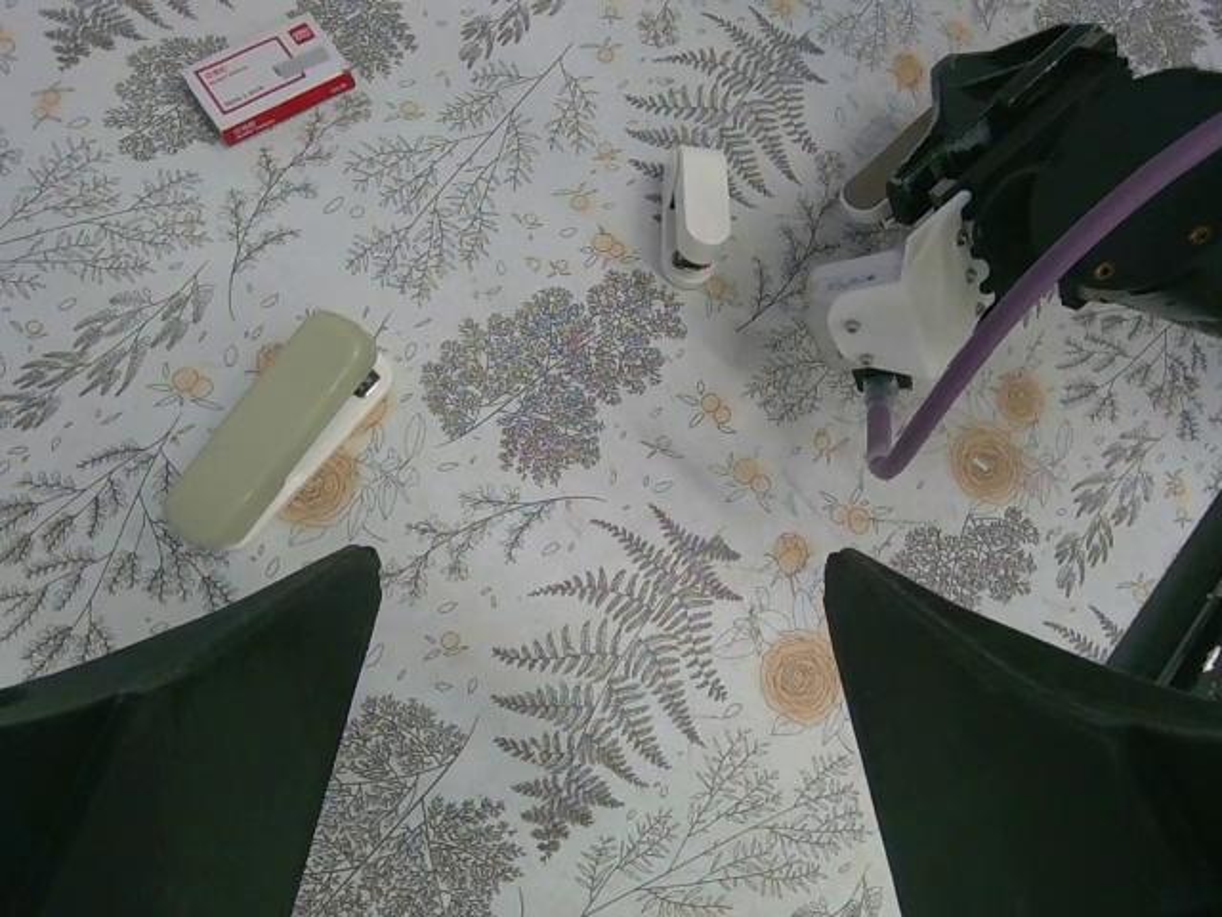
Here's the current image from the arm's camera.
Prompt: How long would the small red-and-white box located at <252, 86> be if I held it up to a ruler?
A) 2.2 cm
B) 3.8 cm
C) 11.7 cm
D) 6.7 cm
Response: D

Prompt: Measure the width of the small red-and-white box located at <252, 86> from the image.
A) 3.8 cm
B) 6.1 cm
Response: A

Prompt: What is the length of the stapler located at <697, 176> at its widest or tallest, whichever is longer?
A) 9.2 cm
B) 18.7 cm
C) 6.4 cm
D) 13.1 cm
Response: C

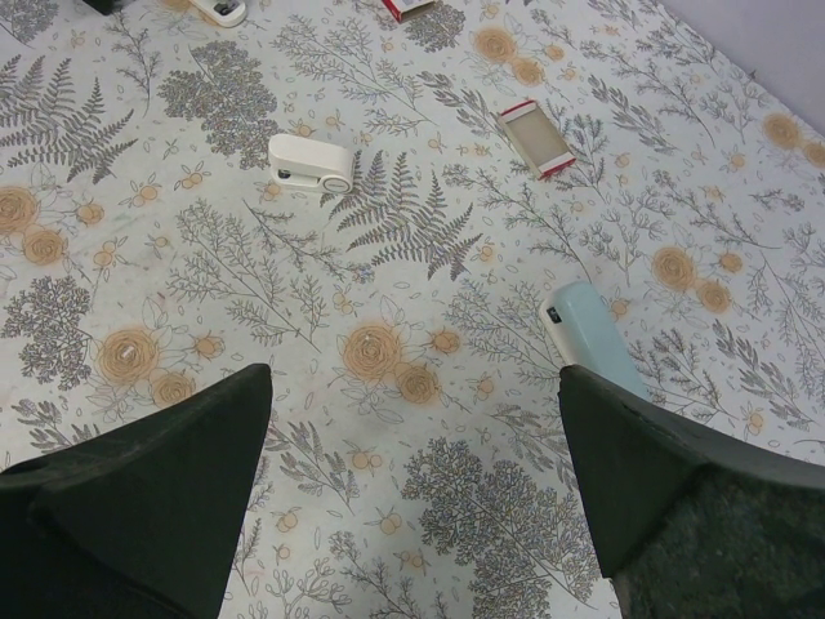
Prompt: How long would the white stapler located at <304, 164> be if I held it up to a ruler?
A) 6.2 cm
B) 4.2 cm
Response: A

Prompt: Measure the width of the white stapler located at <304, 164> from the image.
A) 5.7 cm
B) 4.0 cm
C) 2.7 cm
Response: B

